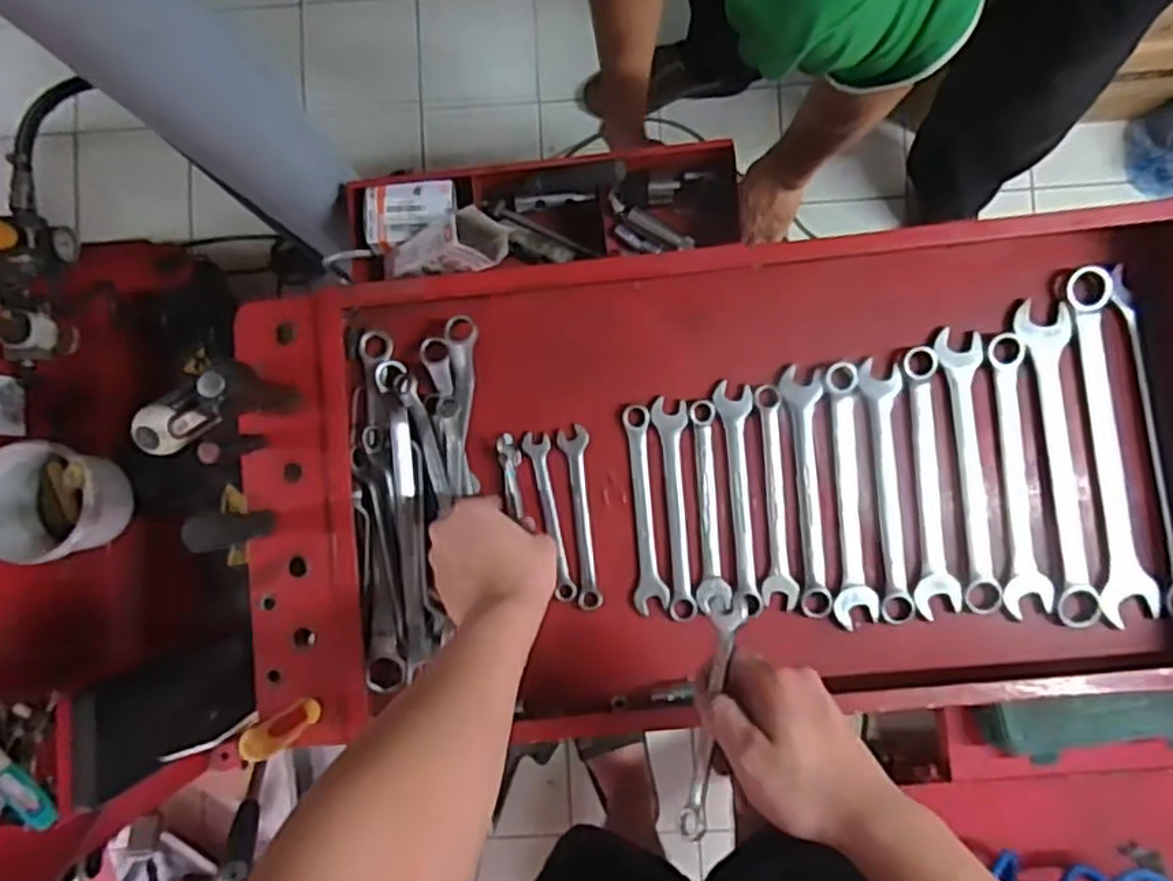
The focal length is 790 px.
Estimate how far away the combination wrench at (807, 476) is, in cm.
63.4
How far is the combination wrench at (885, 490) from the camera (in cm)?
63.4
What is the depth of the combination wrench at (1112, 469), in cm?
61.7
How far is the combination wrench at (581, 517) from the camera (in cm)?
63.4
